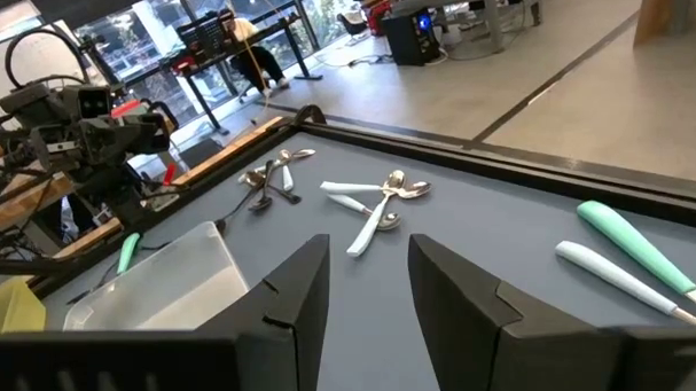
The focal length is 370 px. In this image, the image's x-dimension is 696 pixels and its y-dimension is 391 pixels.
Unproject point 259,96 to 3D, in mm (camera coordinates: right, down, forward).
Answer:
(-1098, -1224, 4605)

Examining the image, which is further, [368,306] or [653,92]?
[653,92]

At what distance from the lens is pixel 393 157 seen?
0.553 m

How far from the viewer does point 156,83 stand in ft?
12.744

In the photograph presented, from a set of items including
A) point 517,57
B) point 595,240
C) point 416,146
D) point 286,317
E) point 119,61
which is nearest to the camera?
point 286,317

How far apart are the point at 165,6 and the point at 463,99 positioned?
3.169m

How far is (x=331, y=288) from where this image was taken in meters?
0.384

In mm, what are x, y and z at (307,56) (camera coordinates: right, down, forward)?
(-503, -1730, 4631)

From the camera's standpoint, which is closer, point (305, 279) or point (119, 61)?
point (305, 279)

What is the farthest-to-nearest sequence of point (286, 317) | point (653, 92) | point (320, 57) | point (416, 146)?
point (320, 57) > point (653, 92) > point (416, 146) > point (286, 317)

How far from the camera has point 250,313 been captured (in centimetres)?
6.2

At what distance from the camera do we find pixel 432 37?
368.6cm

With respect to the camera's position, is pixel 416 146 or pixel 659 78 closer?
pixel 416 146

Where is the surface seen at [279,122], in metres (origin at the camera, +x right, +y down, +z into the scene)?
(-0.159, -0.170, 0.860)

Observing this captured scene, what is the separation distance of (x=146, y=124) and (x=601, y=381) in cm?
56.2

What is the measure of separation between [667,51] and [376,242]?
8.852ft

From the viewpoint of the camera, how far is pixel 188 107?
412.2 cm

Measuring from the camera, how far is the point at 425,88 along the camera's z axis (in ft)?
10.349

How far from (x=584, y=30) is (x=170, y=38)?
12.629 ft

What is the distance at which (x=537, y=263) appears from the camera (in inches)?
12.58

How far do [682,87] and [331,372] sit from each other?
7.828 feet

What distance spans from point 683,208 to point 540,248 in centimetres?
10.7

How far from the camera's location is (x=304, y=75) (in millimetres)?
4640
